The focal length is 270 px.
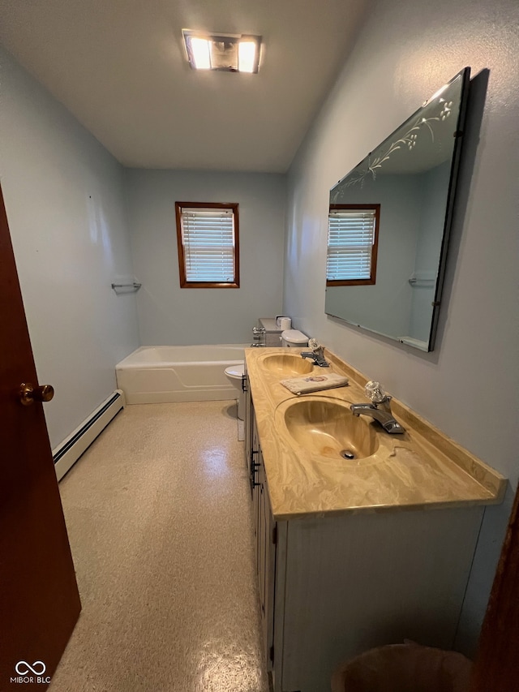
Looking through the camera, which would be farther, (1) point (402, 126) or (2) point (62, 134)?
(2) point (62, 134)

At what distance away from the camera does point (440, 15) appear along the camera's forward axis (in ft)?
2.60

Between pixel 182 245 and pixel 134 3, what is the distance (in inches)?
90.9

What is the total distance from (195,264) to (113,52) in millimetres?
2152

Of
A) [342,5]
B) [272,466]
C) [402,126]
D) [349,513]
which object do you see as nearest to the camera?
[349,513]

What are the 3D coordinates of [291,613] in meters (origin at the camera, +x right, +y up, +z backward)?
(0.09, -0.72, -0.71)

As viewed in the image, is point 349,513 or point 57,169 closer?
point 349,513

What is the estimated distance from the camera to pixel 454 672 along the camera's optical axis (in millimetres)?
701

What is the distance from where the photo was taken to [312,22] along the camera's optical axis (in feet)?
4.30

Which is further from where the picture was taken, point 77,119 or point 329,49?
point 77,119

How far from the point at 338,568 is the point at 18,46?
9.35 feet

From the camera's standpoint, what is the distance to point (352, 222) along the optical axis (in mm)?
1452

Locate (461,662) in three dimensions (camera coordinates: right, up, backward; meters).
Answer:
(0.53, -0.83, -0.70)

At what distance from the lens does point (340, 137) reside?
5.16ft

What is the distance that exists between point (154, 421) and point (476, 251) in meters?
2.76

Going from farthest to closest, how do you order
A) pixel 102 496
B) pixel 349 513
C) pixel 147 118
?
pixel 147 118 → pixel 102 496 → pixel 349 513

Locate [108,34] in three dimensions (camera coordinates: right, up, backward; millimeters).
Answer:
(-803, 1654, -1408)

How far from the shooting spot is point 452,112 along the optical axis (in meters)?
0.76

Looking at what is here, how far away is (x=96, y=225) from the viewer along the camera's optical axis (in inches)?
99.8

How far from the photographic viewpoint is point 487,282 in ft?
2.26

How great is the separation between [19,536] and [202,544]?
879 millimetres

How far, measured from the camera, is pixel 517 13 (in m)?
0.58

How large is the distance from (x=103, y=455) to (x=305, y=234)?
2546 mm
